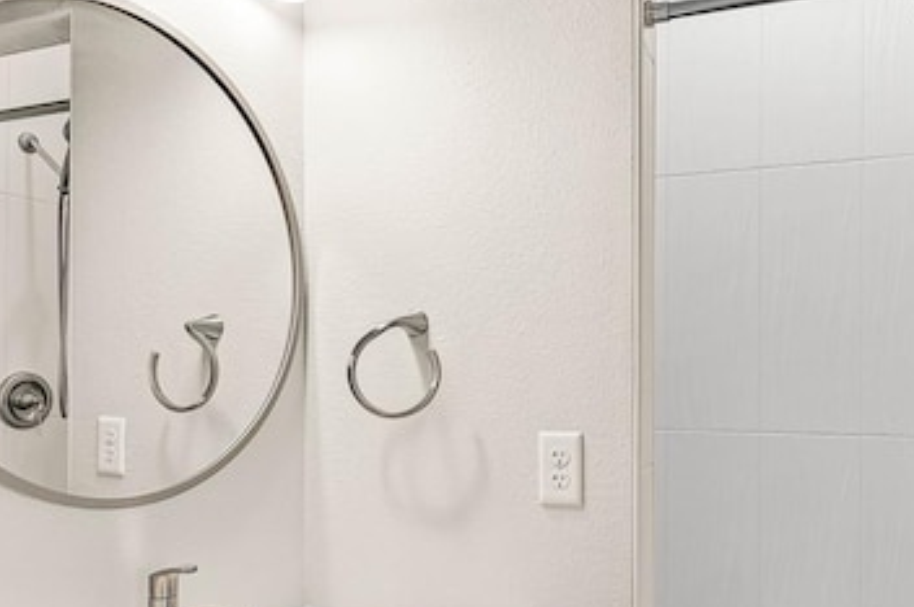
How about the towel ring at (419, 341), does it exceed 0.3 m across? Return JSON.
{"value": false}
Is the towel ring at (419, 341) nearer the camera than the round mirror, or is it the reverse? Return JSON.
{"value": "round mirror"}
